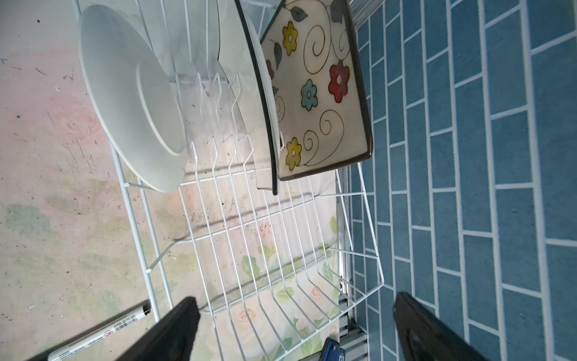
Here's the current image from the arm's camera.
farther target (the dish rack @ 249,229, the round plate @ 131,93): dish rack
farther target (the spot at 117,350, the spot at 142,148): spot at 117,350
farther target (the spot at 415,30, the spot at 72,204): spot at 415,30
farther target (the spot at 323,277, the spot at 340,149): spot at 323,277
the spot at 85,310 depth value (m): 0.27
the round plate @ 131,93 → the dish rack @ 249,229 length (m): 0.25
